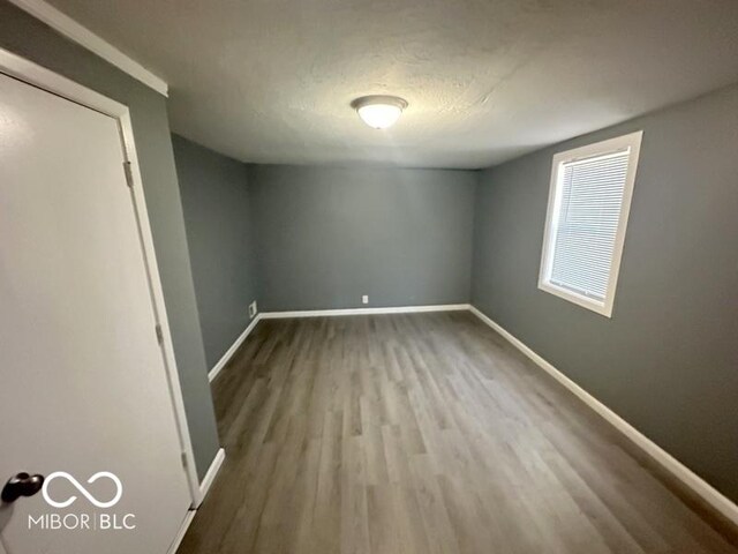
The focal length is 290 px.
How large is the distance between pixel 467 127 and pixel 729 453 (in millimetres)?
2478

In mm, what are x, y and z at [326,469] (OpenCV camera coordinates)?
(-278, 1270, 1938)

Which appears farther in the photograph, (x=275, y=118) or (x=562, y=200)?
(x=562, y=200)

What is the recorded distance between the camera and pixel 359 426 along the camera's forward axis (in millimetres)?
2318

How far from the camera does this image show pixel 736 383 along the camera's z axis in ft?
5.14

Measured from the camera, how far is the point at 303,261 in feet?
14.9

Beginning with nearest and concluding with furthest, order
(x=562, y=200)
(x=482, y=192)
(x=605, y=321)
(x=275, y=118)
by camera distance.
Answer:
(x=275, y=118)
(x=605, y=321)
(x=562, y=200)
(x=482, y=192)

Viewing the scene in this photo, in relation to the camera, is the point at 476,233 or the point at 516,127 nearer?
the point at 516,127

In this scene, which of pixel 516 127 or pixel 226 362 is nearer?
pixel 516 127

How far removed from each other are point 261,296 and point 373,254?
1.87 m

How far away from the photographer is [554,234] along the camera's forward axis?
2.99m

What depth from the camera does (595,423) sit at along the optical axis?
232cm

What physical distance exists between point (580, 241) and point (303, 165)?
3.49 meters

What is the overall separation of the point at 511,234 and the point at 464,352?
161cm

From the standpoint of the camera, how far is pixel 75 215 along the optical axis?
994 mm

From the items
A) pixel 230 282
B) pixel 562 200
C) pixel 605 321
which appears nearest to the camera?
pixel 605 321

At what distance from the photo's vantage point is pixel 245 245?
4023mm

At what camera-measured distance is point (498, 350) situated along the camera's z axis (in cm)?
355

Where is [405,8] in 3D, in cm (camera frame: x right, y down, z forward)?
(11, -82, 90)

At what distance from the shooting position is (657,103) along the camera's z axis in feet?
5.74

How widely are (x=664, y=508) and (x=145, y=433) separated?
275 centimetres

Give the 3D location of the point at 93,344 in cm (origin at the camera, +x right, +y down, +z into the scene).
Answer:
(-98, 24, 105)

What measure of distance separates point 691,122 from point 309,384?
11.1ft
